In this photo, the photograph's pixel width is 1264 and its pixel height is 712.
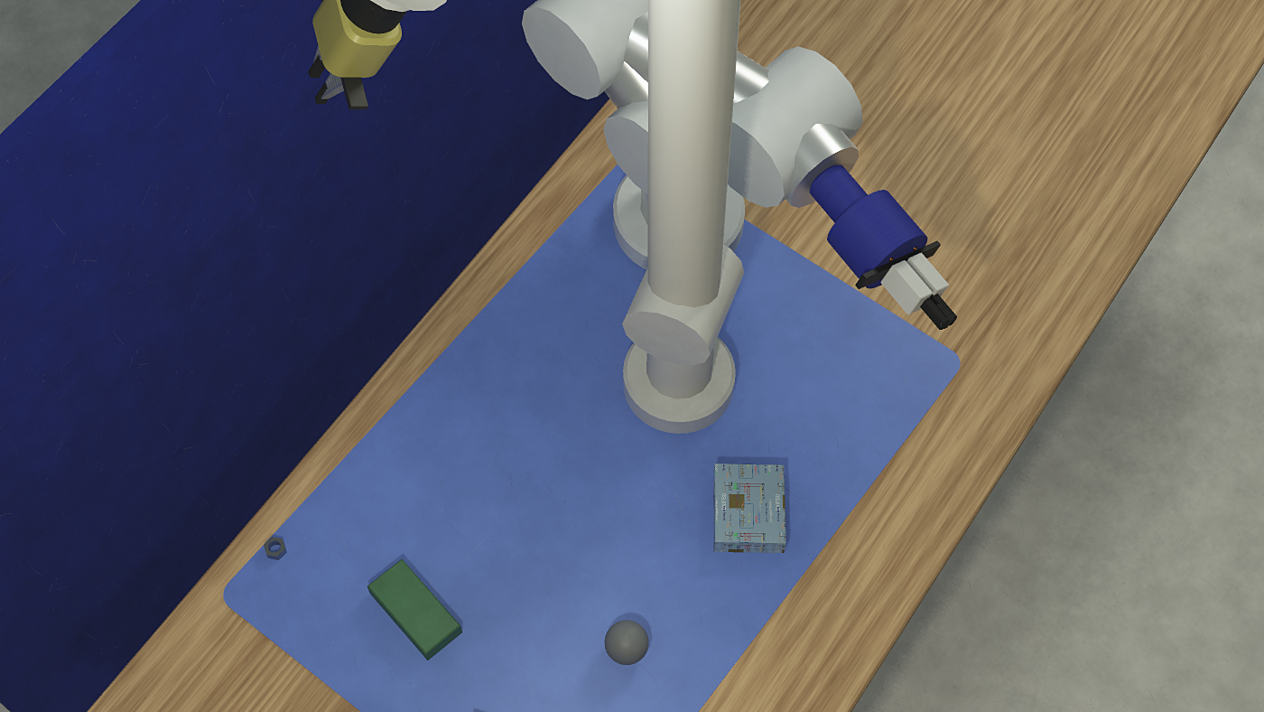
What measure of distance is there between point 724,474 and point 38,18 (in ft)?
5.644

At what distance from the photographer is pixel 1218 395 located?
2544 millimetres

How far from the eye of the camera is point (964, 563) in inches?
95.12

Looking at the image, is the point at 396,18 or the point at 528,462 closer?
the point at 396,18

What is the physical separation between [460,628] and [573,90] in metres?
0.545

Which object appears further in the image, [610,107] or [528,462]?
[610,107]

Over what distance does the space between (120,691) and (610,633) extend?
1.557 feet

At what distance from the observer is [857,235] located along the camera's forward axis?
1.627 metres

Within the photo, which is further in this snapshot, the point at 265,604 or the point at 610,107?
the point at 610,107

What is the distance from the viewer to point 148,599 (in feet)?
7.490

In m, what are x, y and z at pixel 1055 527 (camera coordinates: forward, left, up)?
(2.443, -0.604, -0.244)

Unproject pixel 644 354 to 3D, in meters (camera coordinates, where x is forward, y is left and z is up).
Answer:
(1.783, -0.013, 0.001)

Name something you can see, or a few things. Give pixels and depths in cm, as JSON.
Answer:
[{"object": "box", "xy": [749, 508], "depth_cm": 170.9}, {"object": "ball", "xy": [627, 642], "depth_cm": 162.8}]

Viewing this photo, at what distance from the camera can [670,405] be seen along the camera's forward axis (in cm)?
175.5

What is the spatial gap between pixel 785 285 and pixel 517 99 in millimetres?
753

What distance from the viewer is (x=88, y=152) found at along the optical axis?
1.665 meters

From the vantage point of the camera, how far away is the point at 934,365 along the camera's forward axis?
181.7 centimetres

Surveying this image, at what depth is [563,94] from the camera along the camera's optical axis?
2.610m
